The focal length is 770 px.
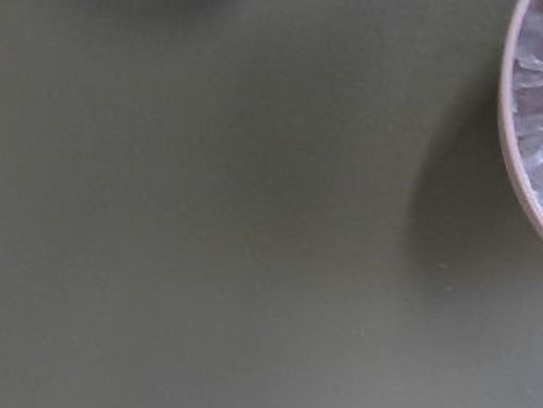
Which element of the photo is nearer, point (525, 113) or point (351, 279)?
point (525, 113)

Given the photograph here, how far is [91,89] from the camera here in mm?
401

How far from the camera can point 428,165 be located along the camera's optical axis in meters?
0.389

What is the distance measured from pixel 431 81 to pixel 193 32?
12.3 cm

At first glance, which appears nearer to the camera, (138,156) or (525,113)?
(525,113)

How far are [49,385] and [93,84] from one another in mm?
150

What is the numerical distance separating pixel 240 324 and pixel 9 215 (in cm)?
12.6

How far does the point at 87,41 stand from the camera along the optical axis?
1.325 feet

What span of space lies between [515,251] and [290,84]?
142 millimetres

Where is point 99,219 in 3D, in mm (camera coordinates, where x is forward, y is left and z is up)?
(394, 85, -8)

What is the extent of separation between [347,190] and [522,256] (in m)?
0.095

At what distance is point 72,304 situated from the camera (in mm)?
391

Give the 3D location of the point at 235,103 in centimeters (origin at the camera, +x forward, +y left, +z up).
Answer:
(39.7, 1.8, 5.0)

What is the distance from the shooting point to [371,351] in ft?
1.249

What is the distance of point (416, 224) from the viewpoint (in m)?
0.386

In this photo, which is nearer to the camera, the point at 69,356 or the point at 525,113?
the point at 525,113

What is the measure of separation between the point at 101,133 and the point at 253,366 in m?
0.139

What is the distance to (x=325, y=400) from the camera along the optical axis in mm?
379

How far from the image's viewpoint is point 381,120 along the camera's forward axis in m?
0.392

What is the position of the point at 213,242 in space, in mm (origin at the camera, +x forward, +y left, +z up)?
(390, 29, -19)

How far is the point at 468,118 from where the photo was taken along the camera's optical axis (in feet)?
1.287
